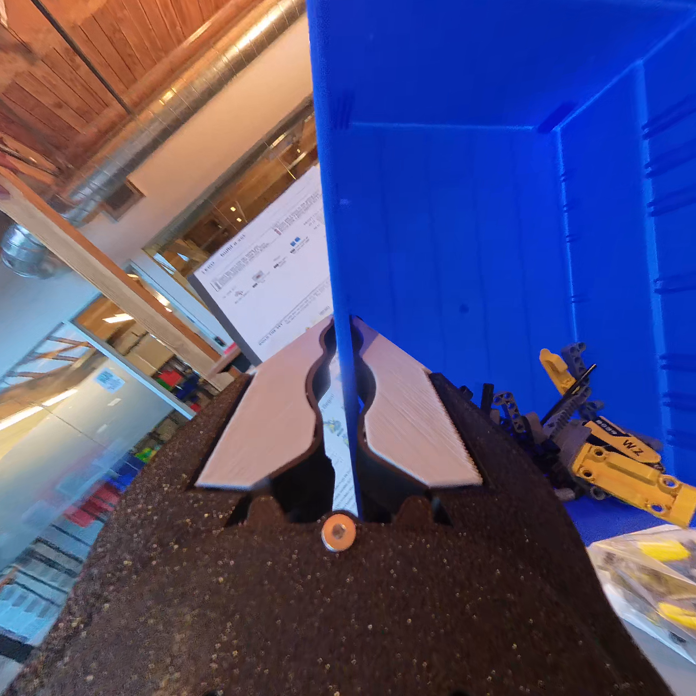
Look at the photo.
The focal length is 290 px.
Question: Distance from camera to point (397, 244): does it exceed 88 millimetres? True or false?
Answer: True.

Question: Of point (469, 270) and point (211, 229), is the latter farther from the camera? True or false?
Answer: True.

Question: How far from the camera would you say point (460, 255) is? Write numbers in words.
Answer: Two hundred eight millimetres.

